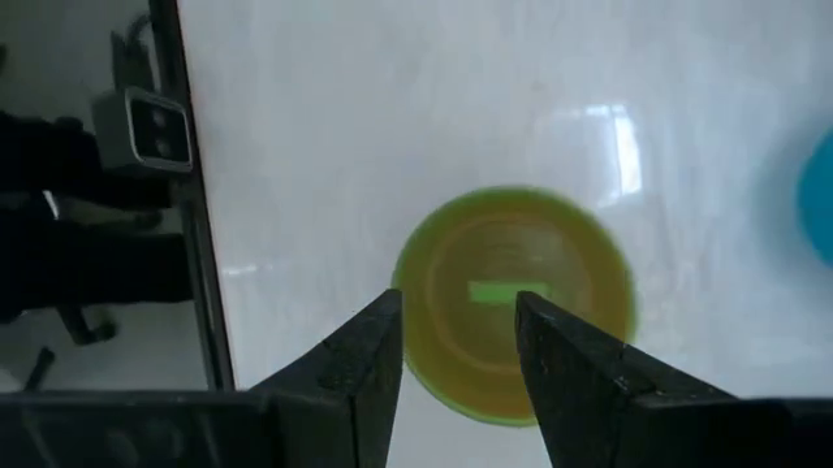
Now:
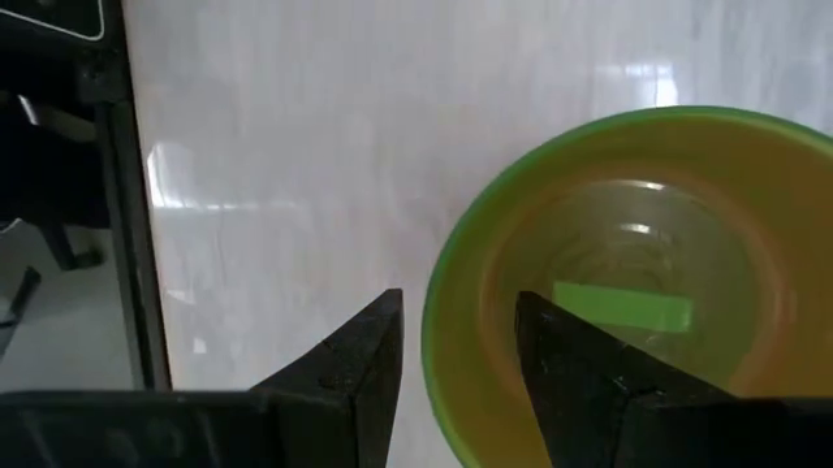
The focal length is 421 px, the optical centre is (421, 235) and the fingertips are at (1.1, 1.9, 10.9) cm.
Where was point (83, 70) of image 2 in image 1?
[175, 183]
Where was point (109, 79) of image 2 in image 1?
[190, 187]
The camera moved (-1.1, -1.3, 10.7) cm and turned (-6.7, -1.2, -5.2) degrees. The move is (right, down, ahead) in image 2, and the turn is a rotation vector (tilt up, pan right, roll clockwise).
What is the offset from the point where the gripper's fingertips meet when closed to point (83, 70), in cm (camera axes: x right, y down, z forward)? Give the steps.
In image 1: (175, 183)
Lens distortion: small
With the camera's turn undone = (175, 183) rotated by (6.7, 1.2, 5.2) degrees = (189, 111)
Parallax in x = 189 - 83 = 106 px
Pixels from centre = 189 - 421 = -232 px
Depth = (focal length · move right - pixels from centre · move ahead) / parallax = (421 · (-1.1) - (-232) · 10.7) / 106 = (-463.1 - (-2482.4)) / 106 = 2019.3 / 106 = 19.1 cm
Right of the camera ≈ -15.5 cm
Down from the camera ≈ -7.6 cm
Offset = (right, down, depth) - fingertips = (-15.5, -7.6, 19.1) - (1.1, 1.9, 10.9) = (-16.6, -9.5, 8.2) cm
Between the fingers? no
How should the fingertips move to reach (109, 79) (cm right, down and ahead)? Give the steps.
In image 1: (190, 187)
Lens distortion: small
With the camera's turn undone = (190, 187) rotated by (6.7, 1.2, 5.2) degrees = (204, 116)
Parallax in x = 204 - 109 = 95 px
Pixels from centre = 204 - 421 = -217 px
Depth = (focal length · move right - pixels from centre · move ahead) / parallax = (421 · (-1.1) - (-217) · 10.7) / 95 = (-463.1 - (-2321.9)) / 95 = 1858.8 / 95 = 19.6 cm
Right of the camera ≈ -14.7 cm
Down from the camera ≈ -7.4 cm
Offset = (right, down, depth) - fingertips = (-14.7, -7.4, 19.6) - (1.1, 1.9, 10.9) = (-15.8, -9.3, 8.7) cm
Between the fingers? no
